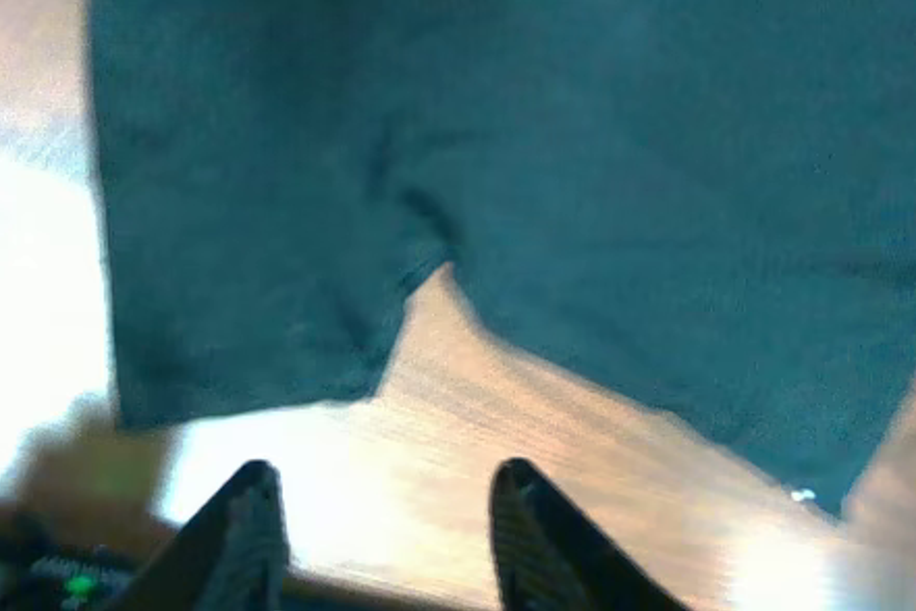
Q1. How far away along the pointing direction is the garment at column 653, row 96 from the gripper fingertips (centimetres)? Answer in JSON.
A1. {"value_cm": 28.3}

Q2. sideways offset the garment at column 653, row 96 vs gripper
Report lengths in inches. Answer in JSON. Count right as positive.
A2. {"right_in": 5.5}

